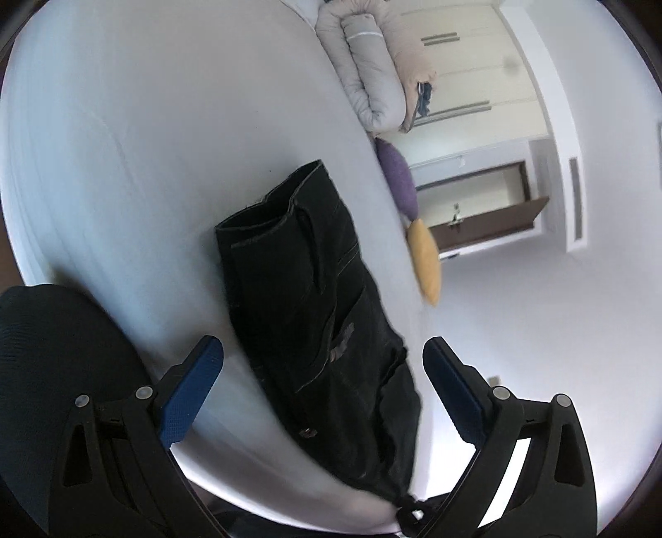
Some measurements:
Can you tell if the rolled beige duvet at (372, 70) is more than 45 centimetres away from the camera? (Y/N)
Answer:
Y
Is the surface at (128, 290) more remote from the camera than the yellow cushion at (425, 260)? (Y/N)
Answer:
N
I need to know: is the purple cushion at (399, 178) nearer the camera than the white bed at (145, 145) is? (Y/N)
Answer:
N
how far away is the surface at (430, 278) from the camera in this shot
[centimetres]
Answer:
125.7 centimetres
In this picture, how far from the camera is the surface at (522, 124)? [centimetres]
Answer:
205.8 centimetres
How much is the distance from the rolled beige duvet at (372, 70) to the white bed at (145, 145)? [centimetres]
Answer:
112.6 centimetres
